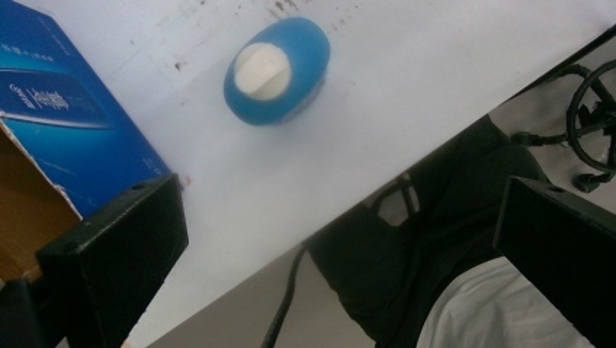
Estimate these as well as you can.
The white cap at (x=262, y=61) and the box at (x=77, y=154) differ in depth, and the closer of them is the white cap.
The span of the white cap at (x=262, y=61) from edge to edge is 3.2 cm.
